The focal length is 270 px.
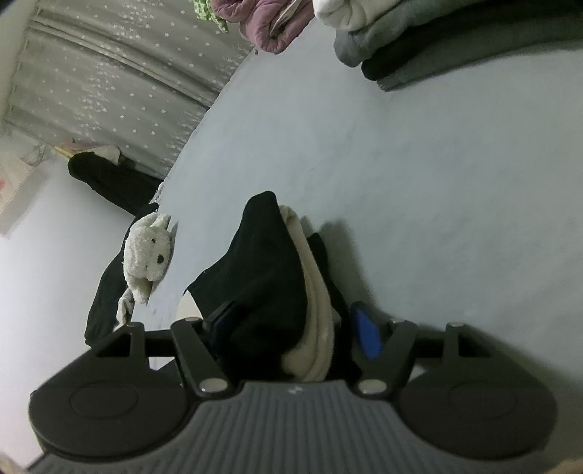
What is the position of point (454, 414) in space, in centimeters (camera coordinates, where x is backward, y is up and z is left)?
(-4.1, -3.7, -3.4)

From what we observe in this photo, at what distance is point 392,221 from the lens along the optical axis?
0.151 metres

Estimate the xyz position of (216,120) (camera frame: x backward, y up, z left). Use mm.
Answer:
(-797, 395, 251)

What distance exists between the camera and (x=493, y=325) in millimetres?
87

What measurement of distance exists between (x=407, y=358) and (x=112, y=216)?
259.6cm

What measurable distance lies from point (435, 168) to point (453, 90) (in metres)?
0.067

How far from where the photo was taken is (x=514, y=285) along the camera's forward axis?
0.085 metres

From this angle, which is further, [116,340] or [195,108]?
[195,108]

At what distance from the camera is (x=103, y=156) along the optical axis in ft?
6.277

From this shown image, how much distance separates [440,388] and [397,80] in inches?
8.51

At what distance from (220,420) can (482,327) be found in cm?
10.5

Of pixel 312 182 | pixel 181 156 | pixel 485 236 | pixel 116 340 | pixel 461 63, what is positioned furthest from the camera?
pixel 181 156

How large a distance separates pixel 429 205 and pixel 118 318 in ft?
3.386

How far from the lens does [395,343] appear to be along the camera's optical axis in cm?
7.6

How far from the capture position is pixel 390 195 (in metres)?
0.159

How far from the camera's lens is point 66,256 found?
5.067ft

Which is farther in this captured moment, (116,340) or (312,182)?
(312,182)

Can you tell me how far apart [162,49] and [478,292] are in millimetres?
2322

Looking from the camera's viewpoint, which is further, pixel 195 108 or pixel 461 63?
pixel 195 108

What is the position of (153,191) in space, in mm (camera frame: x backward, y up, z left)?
(-2257, 462, 1303)

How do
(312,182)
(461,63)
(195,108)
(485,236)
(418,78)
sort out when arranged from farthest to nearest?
(195,108) > (312,182) > (418,78) > (461,63) > (485,236)

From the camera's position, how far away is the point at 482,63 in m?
0.123

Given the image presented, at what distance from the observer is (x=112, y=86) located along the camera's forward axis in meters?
1.583
